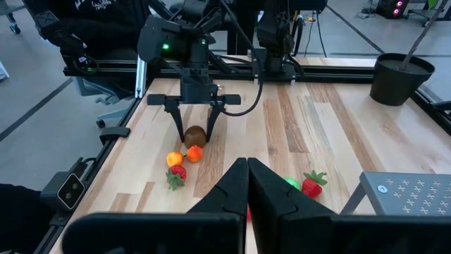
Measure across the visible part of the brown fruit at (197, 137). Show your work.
Actual size ≈ 4.3 cm
Endpoints: (184, 137), (206, 137)
Apparent size = 206 − 184 = 22 px
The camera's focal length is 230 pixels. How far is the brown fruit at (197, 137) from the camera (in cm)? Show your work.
Depth = focal length × actual size ÷ apparent size = 230 × 4.3 ÷ 22 = 45.0 cm
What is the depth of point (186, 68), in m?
0.425
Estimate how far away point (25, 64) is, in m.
2.684
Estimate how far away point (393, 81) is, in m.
0.543
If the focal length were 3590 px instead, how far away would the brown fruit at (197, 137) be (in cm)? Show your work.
Depth = focal length × actual size ÷ apparent size = 3590 × 4.3 ÷ 22 = 701.7 cm
